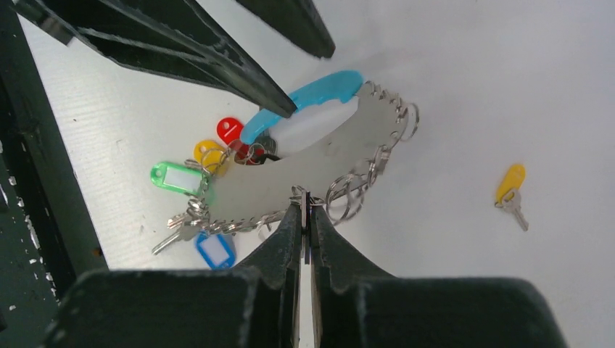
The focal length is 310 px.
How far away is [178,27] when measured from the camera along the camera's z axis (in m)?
0.093

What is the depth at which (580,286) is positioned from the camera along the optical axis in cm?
35.6

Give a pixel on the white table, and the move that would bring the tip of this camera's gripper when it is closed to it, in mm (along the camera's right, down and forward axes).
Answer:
[471,87], offset (169, -107, 171)

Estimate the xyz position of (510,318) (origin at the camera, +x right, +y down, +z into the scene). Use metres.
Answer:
(0.020, 0.015, 0.031)

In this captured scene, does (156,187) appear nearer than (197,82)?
No

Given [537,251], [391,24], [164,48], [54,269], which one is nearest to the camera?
[164,48]

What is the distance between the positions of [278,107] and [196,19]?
0.046 meters

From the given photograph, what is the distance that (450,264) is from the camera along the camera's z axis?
1.054 feet

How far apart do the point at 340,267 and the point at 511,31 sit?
1.210ft

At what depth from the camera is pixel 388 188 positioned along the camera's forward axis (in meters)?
0.305

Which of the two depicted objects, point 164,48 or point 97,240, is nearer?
point 164,48

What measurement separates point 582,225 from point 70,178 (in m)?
0.525

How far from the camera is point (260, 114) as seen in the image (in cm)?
26.6

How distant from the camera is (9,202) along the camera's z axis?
0.243 m

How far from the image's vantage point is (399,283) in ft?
0.109

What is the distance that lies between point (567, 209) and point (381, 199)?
0.227m

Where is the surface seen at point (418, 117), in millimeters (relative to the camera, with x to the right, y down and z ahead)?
(107, -56, 309)

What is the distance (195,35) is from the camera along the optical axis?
3.78 inches
